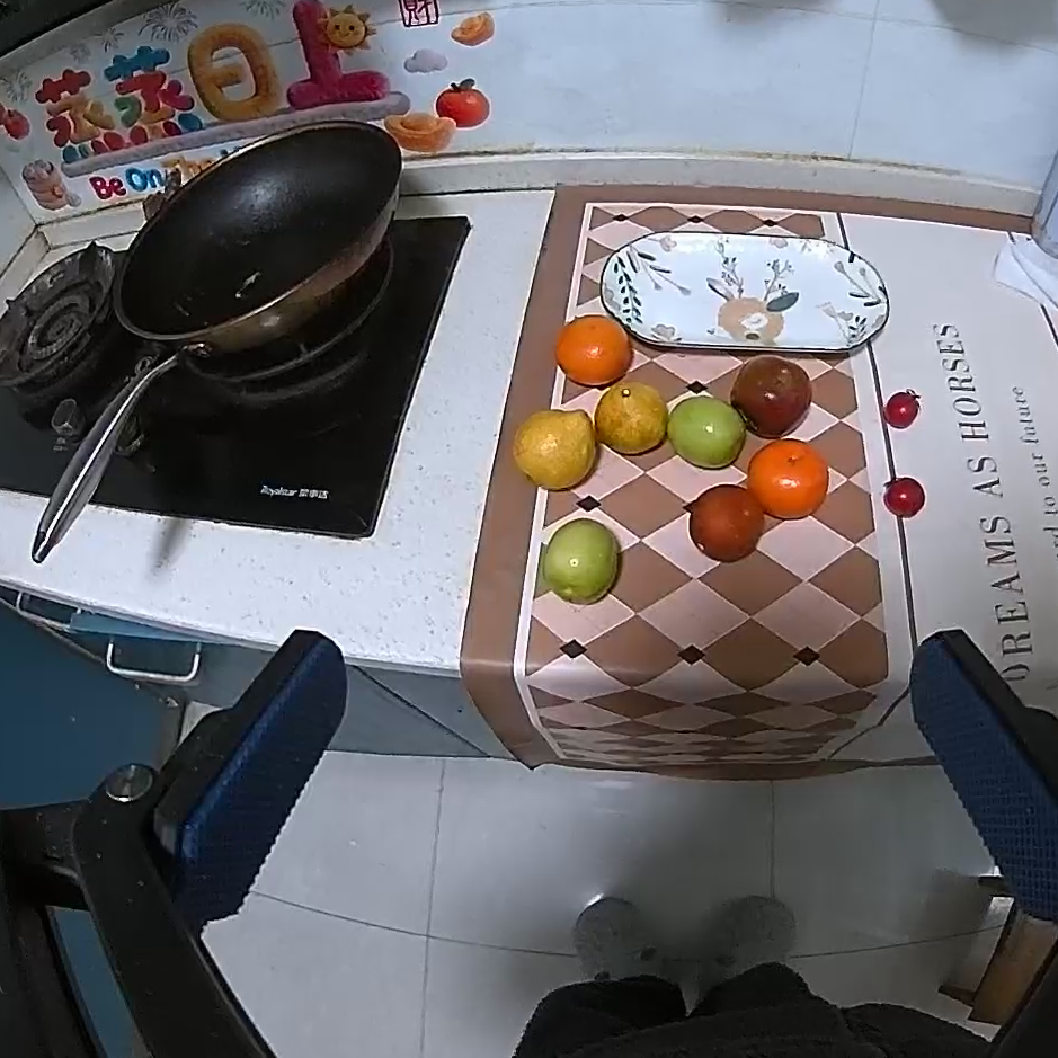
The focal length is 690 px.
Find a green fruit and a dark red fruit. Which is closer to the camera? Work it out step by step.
Green fruit: at (581, 559), depth ≈ 47.2 cm
Dark red fruit: at (770, 396), depth ≈ 54.6 cm
Comparison: 47.2 < 54.6
Answer: green fruit
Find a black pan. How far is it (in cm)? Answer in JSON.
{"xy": [260, 243], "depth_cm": 65.6}
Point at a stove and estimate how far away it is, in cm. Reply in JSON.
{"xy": [215, 390], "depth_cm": 62.4}
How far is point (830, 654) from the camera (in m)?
0.467
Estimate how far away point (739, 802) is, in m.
1.083
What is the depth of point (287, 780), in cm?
8.3
